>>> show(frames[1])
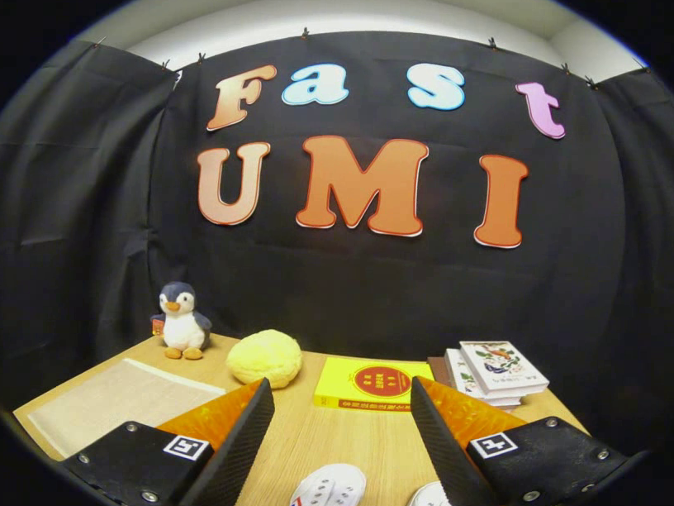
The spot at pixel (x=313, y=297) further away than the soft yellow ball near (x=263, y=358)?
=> yes
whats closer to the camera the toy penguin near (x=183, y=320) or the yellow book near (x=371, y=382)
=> yellow book
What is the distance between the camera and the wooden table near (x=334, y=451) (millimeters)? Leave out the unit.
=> 329
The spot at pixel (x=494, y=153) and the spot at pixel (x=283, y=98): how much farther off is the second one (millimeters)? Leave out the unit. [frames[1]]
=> 123
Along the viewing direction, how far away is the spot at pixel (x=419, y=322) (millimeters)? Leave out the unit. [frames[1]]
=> 753
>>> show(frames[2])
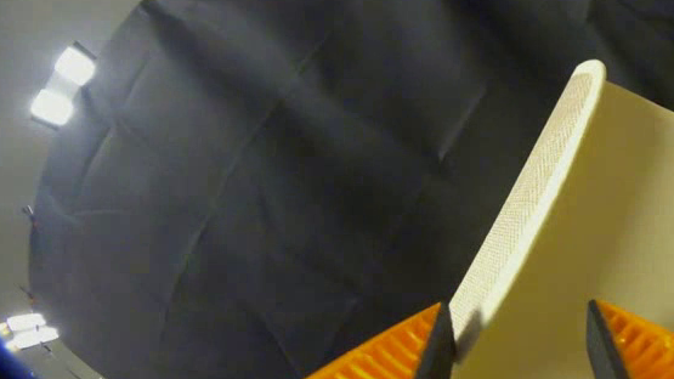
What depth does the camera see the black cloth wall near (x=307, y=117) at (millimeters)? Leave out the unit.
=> 839
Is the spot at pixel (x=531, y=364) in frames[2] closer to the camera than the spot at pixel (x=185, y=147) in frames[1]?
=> yes
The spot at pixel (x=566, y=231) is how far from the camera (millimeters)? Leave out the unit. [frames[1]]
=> 624
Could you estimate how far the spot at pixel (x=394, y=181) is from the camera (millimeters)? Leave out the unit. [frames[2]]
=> 809
